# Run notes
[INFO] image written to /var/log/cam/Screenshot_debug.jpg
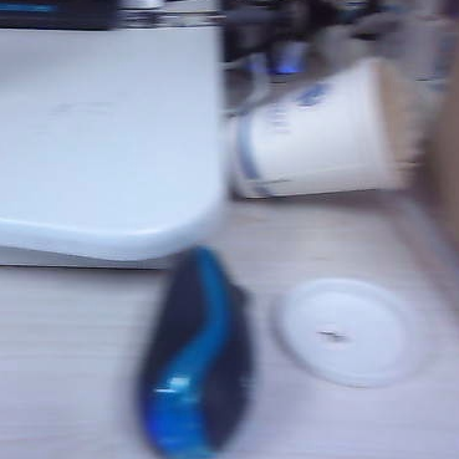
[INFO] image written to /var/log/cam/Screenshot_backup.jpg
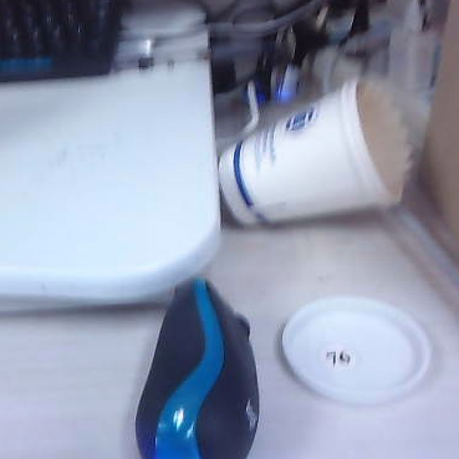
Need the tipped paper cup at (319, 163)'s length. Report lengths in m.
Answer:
0.111 meters
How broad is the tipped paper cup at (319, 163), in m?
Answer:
0.067 meters
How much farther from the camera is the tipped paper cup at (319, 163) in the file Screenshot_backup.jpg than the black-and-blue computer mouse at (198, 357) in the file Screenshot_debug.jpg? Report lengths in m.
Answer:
0.102 meters
